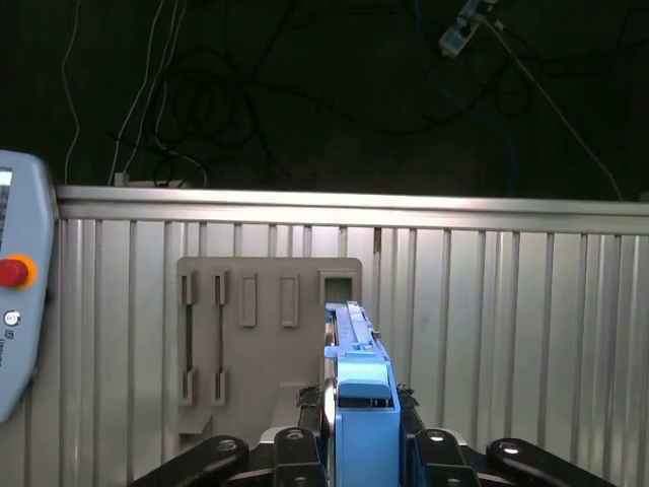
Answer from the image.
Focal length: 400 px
Q: How much distance separates the camera from the red button at (12, 272)? No need to be exact.
A: 0.40 m.
Q: How much distance separates the camera from point (40, 115)? No need to be exact.
A: 1.30 m.
Q: How much distance separates the camera from the disk at (359, 380)? No need to be exact.
A: 0.13 m.
Q: How much distance separates the camera from the grey fixture plate at (269, 335)? No need to be exact.
A: 0.45 m.
Q: How much distance separates the camera from point (21, 283)? No need to be exact.
A: 0.41 m.
Q: How much distance separates the camera from point (444, 304)? No need to be exact.
A: 0.46 m.
Q: please estimate depth for point (558, 19)
No need to be exact.
A: 1.25 m.
Q: Which one is deeper in the image, point (188, 310) or point (601, 143)?
A: Point (601, 143).
